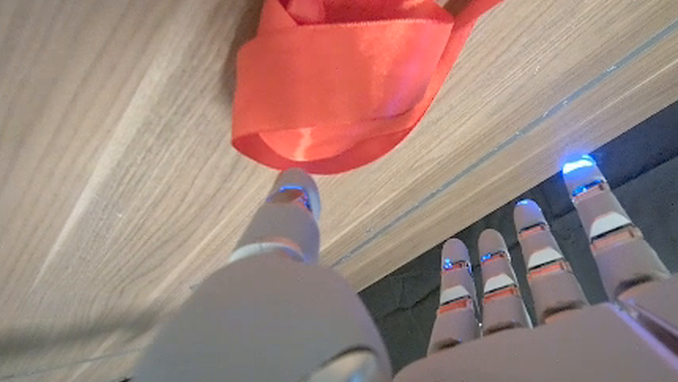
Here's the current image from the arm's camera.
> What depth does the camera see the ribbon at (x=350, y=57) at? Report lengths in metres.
Its depth is about 0.176 m.
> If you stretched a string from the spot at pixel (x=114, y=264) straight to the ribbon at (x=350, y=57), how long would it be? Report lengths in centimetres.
Just about 30.7 cm.
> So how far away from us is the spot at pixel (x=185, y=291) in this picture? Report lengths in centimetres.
Estimated at 48.2 cm.
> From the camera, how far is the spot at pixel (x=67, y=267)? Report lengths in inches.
13.5 in, roughly.
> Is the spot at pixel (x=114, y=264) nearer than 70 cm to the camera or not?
yep
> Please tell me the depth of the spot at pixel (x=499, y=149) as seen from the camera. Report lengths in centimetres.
Roughly 42.0 cm from the viewpoint.
